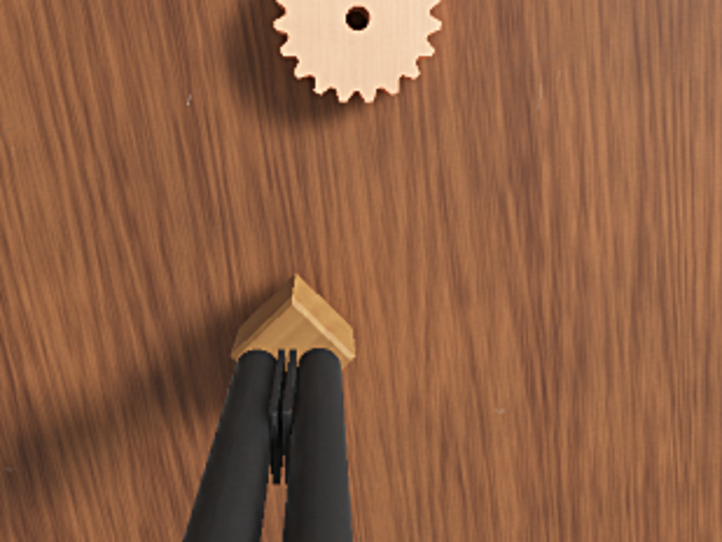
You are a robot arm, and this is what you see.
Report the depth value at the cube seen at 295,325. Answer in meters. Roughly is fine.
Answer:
0.16
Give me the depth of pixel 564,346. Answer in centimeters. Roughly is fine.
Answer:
19
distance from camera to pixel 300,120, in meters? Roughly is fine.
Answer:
0.17
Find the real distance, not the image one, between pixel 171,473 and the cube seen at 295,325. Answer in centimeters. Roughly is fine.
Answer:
7
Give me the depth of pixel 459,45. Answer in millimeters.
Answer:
166
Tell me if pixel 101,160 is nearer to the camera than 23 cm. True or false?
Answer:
True
